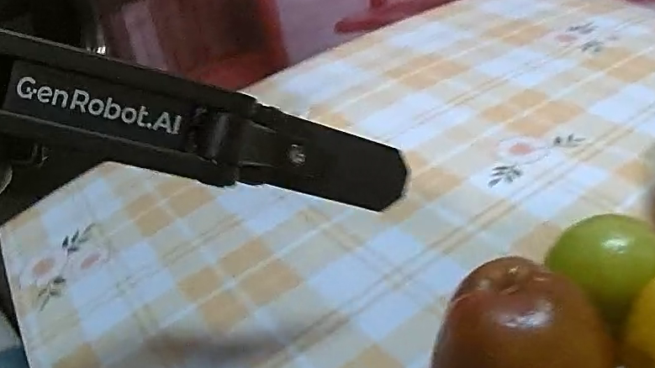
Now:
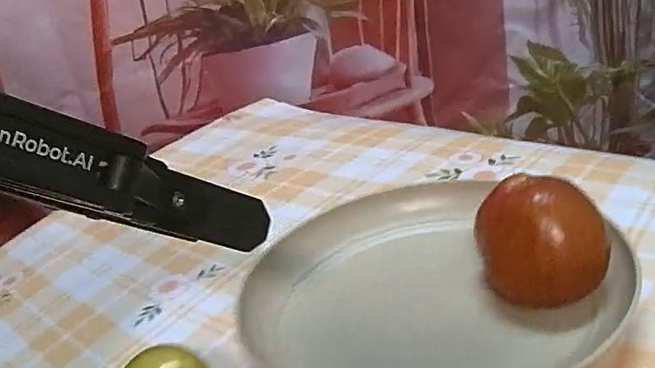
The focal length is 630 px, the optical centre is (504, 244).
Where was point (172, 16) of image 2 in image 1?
out of view
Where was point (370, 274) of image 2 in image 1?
out of view
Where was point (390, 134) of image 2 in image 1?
out of view
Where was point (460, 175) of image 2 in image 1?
out of view
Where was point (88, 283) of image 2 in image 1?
[409, 131]
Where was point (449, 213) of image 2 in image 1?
out of view
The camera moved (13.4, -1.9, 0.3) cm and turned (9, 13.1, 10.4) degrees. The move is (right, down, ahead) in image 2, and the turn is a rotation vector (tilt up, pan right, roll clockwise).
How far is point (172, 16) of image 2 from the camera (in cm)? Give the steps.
Same point in image 1: out of view, so can't triangulate
Depth by eye ≈ 60.9 cm
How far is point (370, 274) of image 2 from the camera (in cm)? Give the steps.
Same point in image 1: out of view, so can't triangulate
Depth by eye ≈ 34.1 cm
